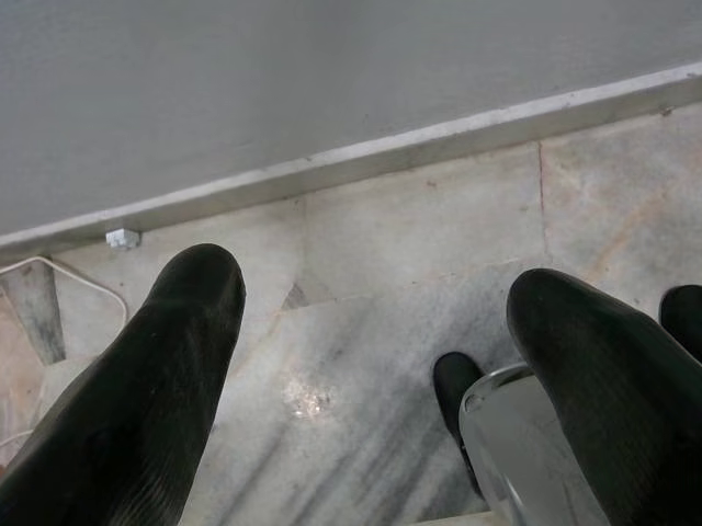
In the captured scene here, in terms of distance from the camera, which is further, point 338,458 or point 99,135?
point 338,458

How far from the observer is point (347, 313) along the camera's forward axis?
2.253 feet

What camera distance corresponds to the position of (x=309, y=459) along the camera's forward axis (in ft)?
2.174

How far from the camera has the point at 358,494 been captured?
645 mm

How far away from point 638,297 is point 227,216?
63.7 centimetres

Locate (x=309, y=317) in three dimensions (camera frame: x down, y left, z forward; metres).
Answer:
(0.084, 0.070, 0.696)

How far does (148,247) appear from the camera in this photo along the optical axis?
0.756 metres

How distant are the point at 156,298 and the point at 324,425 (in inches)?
25.02

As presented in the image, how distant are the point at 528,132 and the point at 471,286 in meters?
0.240

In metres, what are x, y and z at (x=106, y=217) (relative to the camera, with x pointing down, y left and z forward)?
(-0.071, 0.381, 0.682)

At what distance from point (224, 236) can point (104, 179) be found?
0.202 metres

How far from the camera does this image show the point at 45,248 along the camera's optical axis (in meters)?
0.750

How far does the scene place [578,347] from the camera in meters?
0.078

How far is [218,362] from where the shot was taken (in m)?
0.084

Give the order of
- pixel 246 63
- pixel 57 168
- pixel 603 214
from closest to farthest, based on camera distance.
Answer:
1. pixel 246 63
2. pixel 57 168
3. pixel 603 214

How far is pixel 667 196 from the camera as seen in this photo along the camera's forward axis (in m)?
0.641

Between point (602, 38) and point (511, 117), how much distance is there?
139 mm

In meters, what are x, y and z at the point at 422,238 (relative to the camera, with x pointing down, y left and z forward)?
(-0.038, -0.105, 0.685)

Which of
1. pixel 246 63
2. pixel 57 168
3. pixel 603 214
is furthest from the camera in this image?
pixel 603 214

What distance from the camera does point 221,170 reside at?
24.28 inches

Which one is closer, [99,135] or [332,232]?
[99,135]

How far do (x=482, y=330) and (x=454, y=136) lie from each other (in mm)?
281
